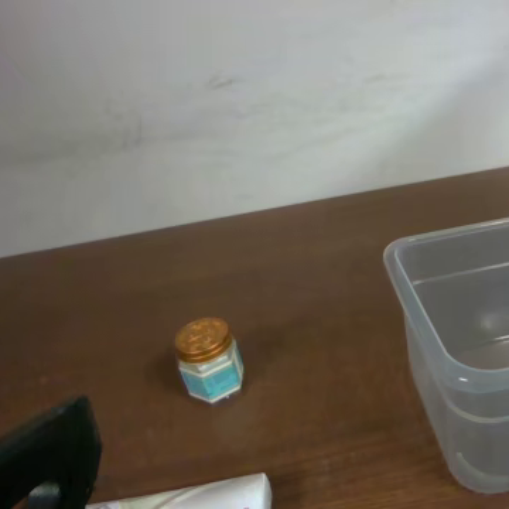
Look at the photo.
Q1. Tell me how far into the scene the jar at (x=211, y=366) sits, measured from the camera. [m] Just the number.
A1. 0.32

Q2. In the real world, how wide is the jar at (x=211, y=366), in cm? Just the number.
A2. 4

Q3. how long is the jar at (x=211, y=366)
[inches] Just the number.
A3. 2

